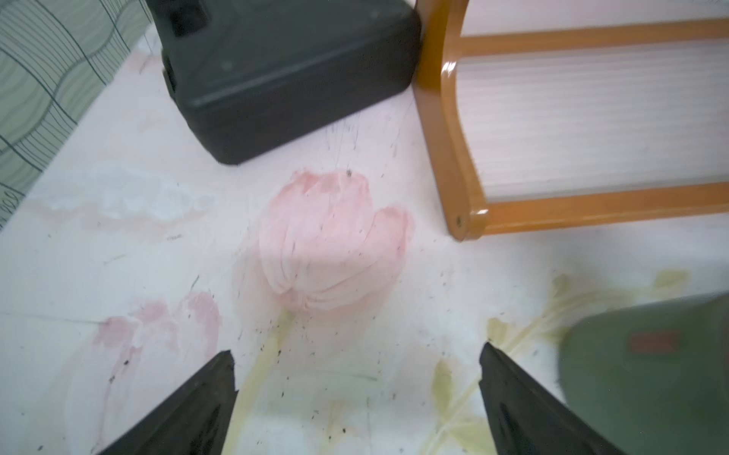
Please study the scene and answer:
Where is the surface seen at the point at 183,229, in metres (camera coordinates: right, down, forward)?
(-0.130, 0.006, 0.189)

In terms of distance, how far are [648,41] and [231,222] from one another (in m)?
0.410

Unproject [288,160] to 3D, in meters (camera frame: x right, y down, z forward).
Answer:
(-0.060, -0.048, 0.214)

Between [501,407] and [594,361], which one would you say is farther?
[594,361]

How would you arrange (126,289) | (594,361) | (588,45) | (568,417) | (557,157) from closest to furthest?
1. (568,417)
2. (594,361)
3. (126,289)
4. (557,157)
5. (588,45)

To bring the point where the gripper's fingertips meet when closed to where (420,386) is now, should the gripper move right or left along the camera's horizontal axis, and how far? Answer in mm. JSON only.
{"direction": "right", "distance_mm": 35}

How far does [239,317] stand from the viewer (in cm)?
16.4

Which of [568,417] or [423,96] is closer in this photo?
[568,417]

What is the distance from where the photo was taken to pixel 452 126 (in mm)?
172

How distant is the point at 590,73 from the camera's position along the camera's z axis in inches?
9.65

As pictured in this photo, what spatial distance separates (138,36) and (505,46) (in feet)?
1.445

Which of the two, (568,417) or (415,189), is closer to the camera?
(568,417)

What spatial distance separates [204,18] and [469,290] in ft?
0.885

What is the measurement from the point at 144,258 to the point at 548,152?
1.048 ft

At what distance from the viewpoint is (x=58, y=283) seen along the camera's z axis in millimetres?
174

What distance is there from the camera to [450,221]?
0.180m

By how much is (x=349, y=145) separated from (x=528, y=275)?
0.536 ft

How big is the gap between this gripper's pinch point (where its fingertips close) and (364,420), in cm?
7.1

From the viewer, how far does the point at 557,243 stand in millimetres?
182

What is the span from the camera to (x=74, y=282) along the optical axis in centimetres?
17.4

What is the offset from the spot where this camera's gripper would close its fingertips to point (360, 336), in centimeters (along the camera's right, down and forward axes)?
(0.0, 1.7, 6.4)

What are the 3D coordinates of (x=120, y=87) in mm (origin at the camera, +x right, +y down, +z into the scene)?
(-236, -124, 251)

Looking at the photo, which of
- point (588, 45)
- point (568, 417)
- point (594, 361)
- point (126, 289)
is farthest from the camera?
point (588, 45)

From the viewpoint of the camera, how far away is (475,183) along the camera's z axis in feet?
0.509

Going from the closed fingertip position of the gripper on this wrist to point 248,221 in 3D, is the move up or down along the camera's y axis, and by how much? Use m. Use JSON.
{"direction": "up", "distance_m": 0.050}

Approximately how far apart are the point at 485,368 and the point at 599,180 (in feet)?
0.627

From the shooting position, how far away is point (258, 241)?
0.185 m
